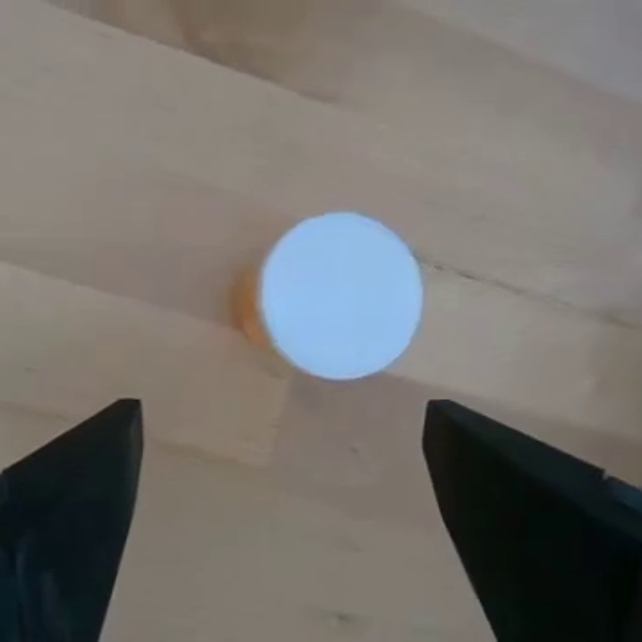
* **Own-frame vertical end effector shift toward the white cap:** Up.
* **left/right shift for the white cap:** Right: 17 mm.
* **forward reach from fingertips to the white cap:** 51 mm.
